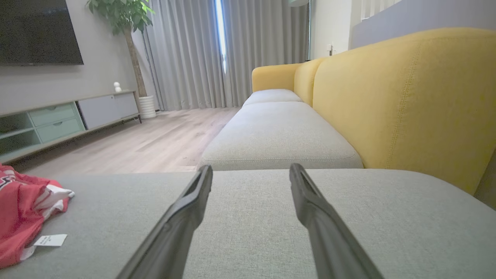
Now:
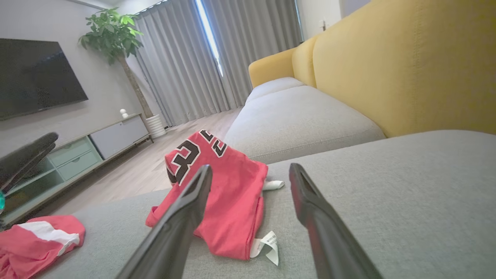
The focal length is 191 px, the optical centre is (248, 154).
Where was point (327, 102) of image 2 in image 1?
[319, 123]
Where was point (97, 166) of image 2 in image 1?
[78, 134]
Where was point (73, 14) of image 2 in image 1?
out of view
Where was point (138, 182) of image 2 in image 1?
[118, 160]
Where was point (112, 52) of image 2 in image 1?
[119, 23]
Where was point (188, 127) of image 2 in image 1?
[180, 115]
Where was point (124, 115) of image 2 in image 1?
[117, 89]
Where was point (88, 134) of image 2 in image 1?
[76, 100]
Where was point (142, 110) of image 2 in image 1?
[137, 88]
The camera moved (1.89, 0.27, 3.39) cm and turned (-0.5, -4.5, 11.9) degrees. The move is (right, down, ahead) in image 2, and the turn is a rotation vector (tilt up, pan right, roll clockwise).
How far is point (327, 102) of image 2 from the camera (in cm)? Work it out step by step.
In image 1: (319, 123)
Lens distortion: small
Corrected for the turn = (319, 123) rotated by (0.5, 4.5, -11.9) degrees = (328, 104)
Shift in y = 104 - 102 = 2 px, too small to triangulate
Depth by eye: about 82.6 cm
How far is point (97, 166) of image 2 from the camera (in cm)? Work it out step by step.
In image 1: (78, 134)
Lens distortion: small
Corrected for the turn = (78, 134) rotated by (0.5, 4.5, -11.9) degrees = (102, 165)
Shift in x = 102 - 97 = 5 px, too small to triangulate
Depth by eye: about 203.2 cm
